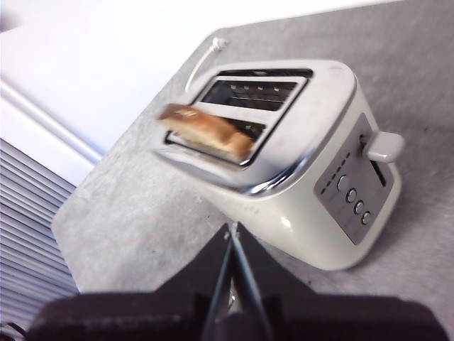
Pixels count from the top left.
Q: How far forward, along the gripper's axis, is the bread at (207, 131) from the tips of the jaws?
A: 7.5 in
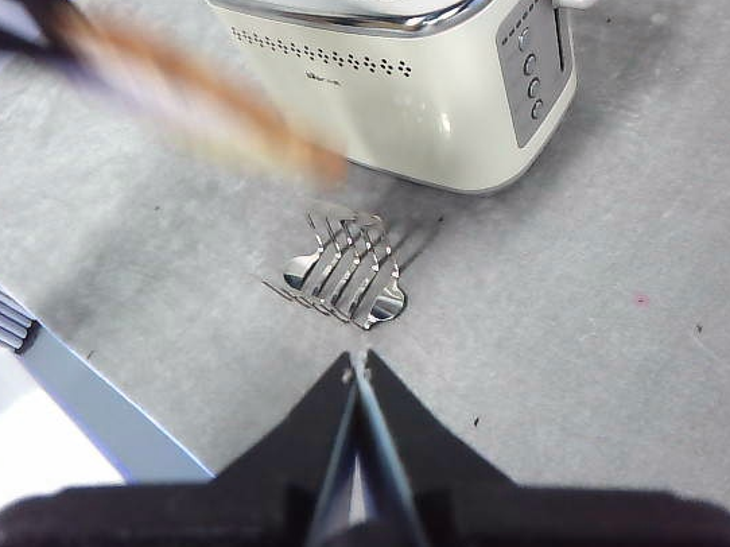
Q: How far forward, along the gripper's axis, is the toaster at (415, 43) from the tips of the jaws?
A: 10.3 in
